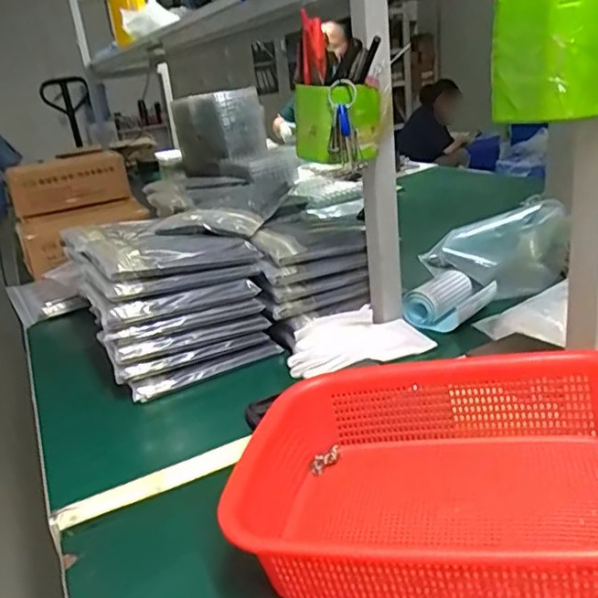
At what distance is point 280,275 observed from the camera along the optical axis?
705 mm

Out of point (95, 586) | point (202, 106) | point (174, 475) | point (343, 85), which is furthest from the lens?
point (202, 106)

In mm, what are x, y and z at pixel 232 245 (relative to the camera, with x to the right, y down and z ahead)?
(-85, -68, 732)

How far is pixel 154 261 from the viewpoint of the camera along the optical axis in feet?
2.17

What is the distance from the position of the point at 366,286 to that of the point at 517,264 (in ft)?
0.76

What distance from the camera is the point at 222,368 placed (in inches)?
28.35

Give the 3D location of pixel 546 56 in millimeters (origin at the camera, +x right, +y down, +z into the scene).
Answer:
(156, -153, 366)

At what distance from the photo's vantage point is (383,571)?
336 mm

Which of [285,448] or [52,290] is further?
[52,290]

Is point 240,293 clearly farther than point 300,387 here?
Yes

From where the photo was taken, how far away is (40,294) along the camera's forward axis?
108.0cm

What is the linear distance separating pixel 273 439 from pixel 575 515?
0.726ft

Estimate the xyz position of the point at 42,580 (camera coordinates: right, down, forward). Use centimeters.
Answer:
(-93.3, 102.2, 210.2)

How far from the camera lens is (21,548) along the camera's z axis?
2073 millimetres

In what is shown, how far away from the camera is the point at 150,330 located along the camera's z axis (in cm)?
67.2

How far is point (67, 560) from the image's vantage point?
0.45m

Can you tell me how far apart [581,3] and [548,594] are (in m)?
0.34

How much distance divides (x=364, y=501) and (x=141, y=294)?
34.1cm

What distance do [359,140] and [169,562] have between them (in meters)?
0.45

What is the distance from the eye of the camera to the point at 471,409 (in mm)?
492

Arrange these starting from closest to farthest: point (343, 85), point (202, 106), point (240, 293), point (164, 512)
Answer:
point (164, 512) < point (343, 85) < point (240, 293) < point (202, 106)

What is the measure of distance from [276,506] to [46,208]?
1.25m

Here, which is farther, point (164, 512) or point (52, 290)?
point (52, 290)
